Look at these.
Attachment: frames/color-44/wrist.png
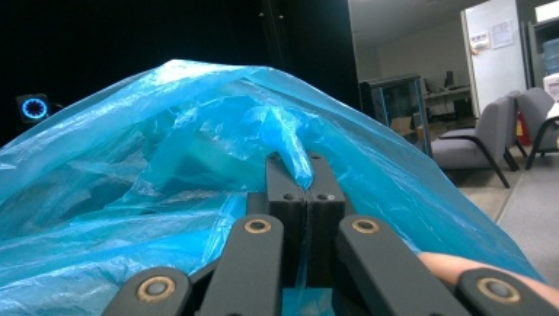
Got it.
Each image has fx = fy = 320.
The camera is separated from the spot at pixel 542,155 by 347 cm.
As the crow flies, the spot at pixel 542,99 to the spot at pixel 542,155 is 65 cm.
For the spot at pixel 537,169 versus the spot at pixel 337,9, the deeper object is the spot at pixel 537,169.
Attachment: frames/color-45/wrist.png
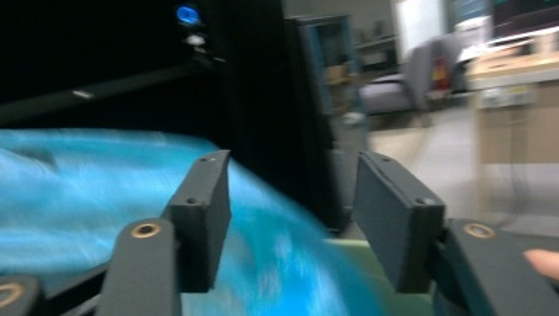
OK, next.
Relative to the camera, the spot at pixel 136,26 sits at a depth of 114 cm.
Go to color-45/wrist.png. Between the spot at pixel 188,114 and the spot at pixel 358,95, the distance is 116 cm.
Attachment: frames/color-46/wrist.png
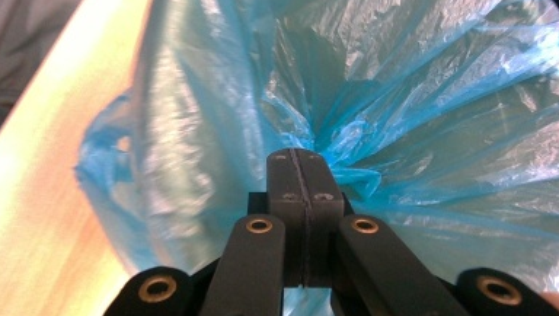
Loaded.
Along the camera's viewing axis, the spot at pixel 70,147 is 24 cm out.
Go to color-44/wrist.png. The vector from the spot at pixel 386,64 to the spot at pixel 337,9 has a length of 416 cm.
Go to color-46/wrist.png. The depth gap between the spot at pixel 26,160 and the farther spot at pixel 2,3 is 6 cm.
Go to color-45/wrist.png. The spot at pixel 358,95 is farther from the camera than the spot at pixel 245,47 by 68 cm.
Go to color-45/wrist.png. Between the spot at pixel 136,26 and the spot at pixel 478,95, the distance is 139 cm.
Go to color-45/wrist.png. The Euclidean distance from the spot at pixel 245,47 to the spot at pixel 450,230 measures 138 cm.
